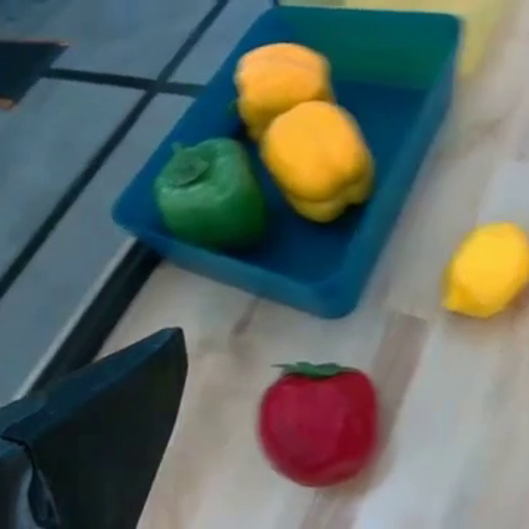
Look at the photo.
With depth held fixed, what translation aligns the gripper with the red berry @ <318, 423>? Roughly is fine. Left: 0.01m; down: 0.10m.
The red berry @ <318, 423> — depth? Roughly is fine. Approx. 0.23m.
